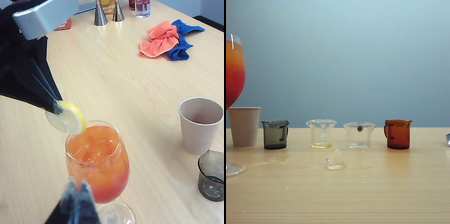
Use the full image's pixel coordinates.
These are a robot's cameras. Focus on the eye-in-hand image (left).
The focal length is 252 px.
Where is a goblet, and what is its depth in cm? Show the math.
Location: (98, 164)
Opposite edges: (72, 176), (129, 171)
Size in the image = sqrt((129 - 72)**2 + (176 - 171)**2) = 57 px
Real size ~ 6.8 cm
Distance = focal length * real size / size in the image = 252 * 6.8 / 57 = 30.1 cm
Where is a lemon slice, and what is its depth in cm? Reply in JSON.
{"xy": [67, 118], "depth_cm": 29.6}
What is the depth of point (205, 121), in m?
0.489
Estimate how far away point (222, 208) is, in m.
0.407
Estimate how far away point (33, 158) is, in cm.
54.1
